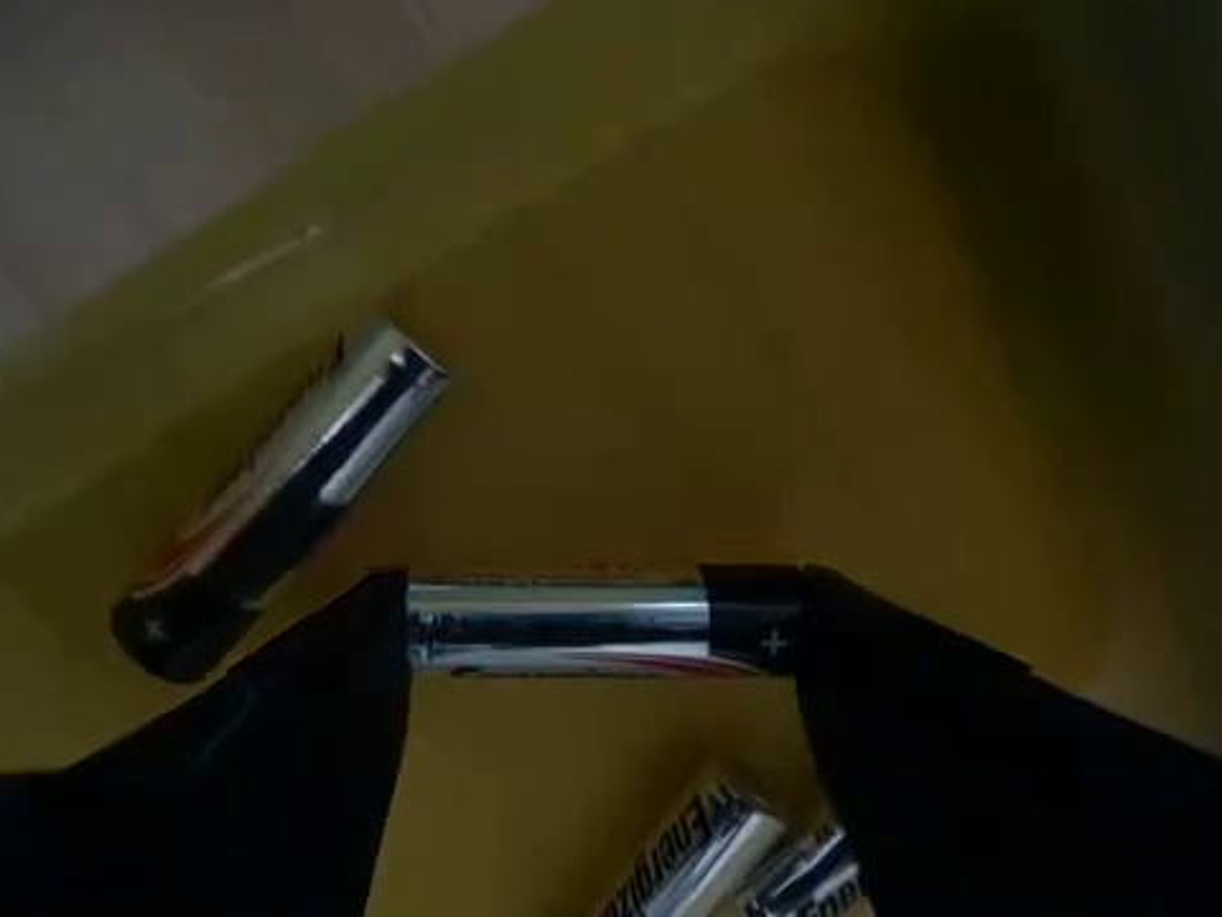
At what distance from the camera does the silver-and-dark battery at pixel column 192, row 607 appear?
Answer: Approx. 3.7 in.
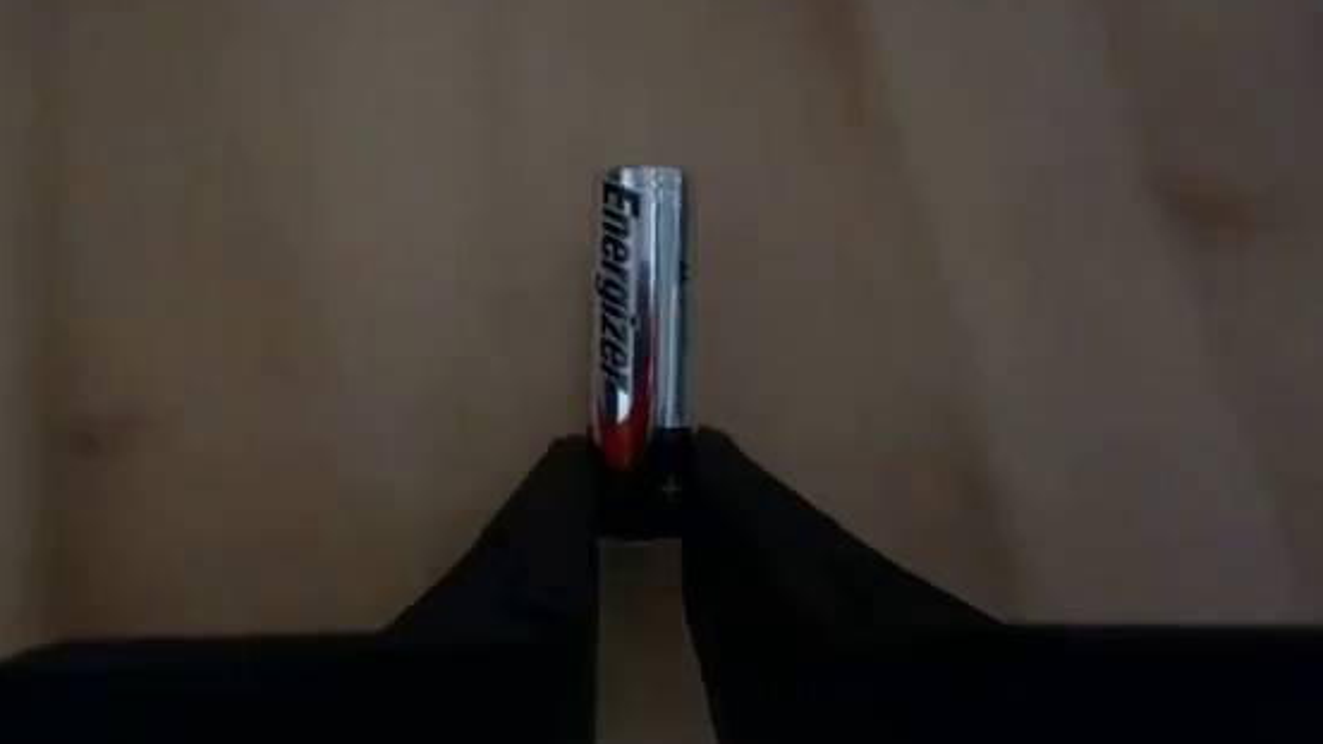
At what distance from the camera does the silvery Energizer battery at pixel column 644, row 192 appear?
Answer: Approx. 3.8 in.
